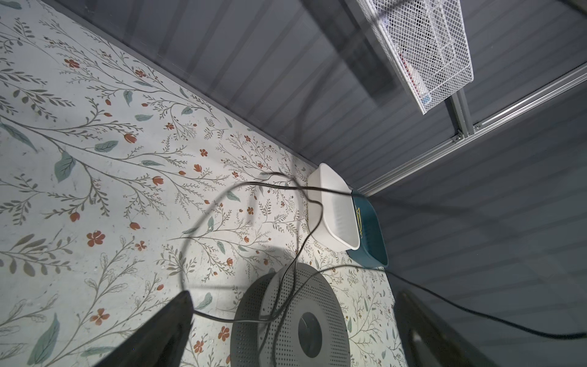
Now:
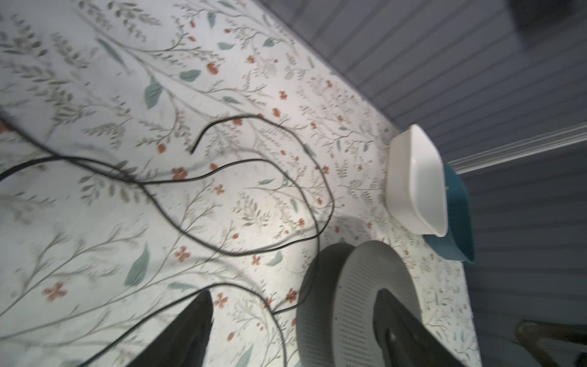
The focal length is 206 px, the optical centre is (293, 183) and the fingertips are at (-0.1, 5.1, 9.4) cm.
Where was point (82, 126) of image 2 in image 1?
out of view
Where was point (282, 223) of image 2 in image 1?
[209, 266]
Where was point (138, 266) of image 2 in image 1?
[45, 340]
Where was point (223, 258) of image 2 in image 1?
[147, 311]
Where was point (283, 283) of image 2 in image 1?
[214, 323]
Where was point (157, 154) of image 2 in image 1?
[70, 223]
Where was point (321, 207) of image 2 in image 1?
[249, 244]
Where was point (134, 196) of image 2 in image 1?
[42, 268]
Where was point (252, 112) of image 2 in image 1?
[173, 170]
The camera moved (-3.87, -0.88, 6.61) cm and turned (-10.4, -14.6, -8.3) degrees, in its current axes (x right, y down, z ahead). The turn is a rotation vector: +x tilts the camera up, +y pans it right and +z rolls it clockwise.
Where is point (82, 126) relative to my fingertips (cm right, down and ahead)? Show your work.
Match in image 1: out of view, so can't triangulate
Estimated depth ≈ 18.8 cm
Right of the camera ≈ -19.4 cm
Down from the camera ≈ -4.9 cm
From the fingertips = (right, down, depth) − fingertips = (-19.4, -4.9, 18.8) − (-0.1, 5.1, 9.4) = (-19.3, -10.0, 9.4) cm
Would the fingertips close on that exact spot? no
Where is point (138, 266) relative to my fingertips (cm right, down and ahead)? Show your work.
Match in image 1: (45, 340)
Lens distortion: small, but non-square pixels can throw off triangulation
Estimated depth ≈ 18.8 cm
Right of the camera ≈ -14.2 cm
Down from the camera ≈ 7.0 cm
From the fingertips = (right, down, depth) − fingertips = (-14.2, 7.0, 18.8) − (-0.1, 5.1, 9.4) = (-14.1, 1.9, 9.4) cm
Would the fingertips close on that exact spot? no
